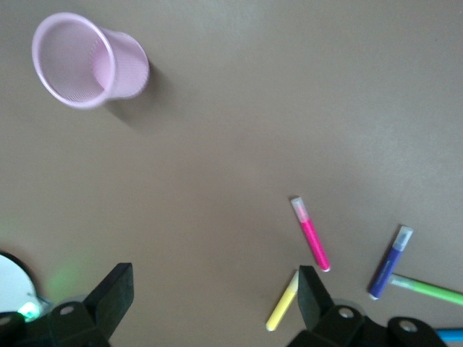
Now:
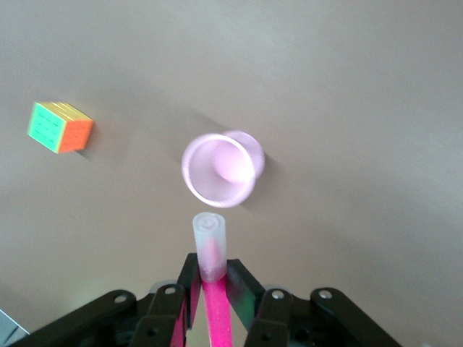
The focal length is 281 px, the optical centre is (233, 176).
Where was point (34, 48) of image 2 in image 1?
out of view
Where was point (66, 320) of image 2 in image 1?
on the gripper
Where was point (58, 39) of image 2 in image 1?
out of view
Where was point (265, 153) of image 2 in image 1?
[151, 63]
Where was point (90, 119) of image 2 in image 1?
out of view
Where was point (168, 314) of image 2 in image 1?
on the gripper
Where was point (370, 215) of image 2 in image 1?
[255, 138]
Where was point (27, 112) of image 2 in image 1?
out of view
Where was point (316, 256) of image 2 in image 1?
[202, 181]
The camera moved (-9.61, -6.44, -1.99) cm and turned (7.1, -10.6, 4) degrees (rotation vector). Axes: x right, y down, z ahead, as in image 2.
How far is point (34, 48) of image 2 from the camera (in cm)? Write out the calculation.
Same point in image 1: out of view, so can't triangulate
Depth ≈ 48.2 cm
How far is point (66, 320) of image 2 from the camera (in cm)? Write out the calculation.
Same point in image 1: it moves with the camera, so can't triangulate
Depth ≈ 10.0 cm
